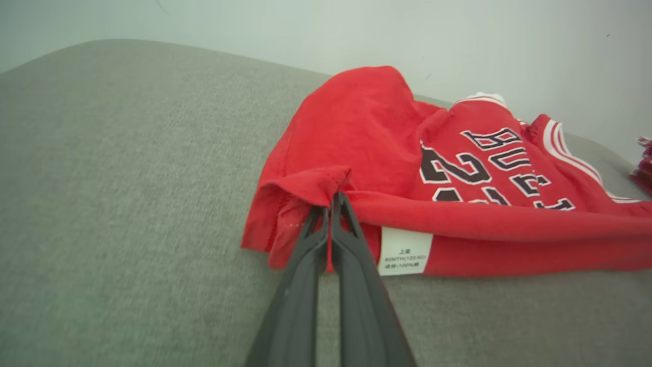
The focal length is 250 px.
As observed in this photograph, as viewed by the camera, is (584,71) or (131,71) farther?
(584,71)

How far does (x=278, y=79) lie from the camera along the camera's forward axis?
0.974ft

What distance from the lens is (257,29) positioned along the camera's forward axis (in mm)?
476

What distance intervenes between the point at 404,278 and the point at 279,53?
51.9 cm

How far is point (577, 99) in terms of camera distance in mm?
593

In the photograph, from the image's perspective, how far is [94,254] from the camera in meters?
0.12

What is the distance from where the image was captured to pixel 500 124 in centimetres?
30.4

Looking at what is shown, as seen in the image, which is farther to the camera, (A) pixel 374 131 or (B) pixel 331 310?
(A) pixel 374 131

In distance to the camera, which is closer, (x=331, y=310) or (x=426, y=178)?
(x=331, y=310)

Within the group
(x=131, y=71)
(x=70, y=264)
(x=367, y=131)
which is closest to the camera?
(x=70, y=264)

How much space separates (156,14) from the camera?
445 mm

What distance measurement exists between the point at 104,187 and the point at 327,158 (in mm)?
144

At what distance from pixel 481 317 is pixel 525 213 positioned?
0.222 ft

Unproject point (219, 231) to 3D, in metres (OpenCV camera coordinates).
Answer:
(-0.061, 0.020, 0.142)

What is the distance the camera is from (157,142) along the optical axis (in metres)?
0.17

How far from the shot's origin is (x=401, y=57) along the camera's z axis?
0.52 metres

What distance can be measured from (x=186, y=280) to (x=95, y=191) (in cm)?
8.1

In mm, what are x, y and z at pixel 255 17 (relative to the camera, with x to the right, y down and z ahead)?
(-133, -346, 462)

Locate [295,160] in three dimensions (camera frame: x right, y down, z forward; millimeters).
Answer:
(-22, -27, 185)

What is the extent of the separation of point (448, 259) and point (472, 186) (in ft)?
0.34

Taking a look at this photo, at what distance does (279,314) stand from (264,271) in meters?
0.08

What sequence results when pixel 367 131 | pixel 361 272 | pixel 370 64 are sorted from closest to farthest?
pixel 361 272 < pixel 367 131 < pixel 370 64

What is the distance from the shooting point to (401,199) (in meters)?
0.13
